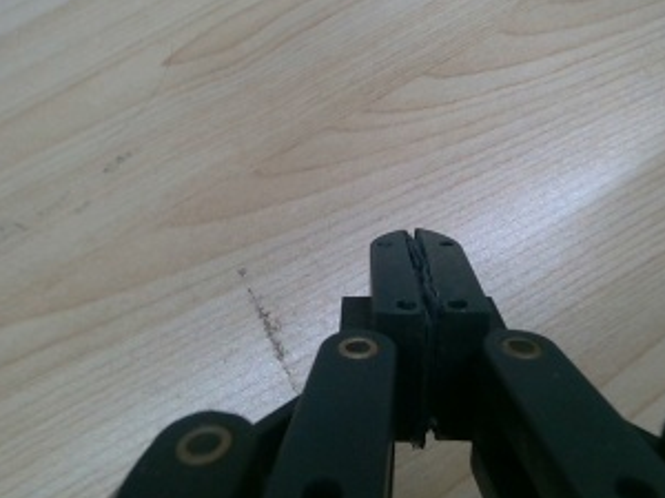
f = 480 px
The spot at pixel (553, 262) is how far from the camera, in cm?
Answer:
about 13.2 cm
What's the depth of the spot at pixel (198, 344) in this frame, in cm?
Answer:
about 14.0 cm
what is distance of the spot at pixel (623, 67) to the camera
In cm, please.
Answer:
about 14.5 cm
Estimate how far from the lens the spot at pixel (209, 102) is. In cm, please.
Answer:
about 16.2 cm
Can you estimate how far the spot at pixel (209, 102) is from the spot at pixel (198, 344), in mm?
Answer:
about 79 mm
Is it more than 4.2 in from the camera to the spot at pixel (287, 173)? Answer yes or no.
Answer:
yes
